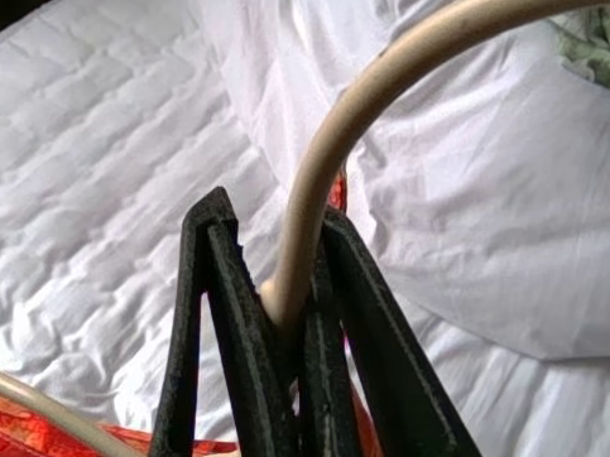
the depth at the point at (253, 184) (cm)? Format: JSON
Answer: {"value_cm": 100.5}
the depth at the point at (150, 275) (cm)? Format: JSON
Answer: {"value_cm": 87.7}
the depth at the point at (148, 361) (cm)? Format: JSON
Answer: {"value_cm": 80.6}
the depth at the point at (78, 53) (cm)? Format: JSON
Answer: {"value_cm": 108.5}
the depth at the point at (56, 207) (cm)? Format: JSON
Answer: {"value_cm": 90.5}
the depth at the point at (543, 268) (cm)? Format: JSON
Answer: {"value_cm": 86.6}
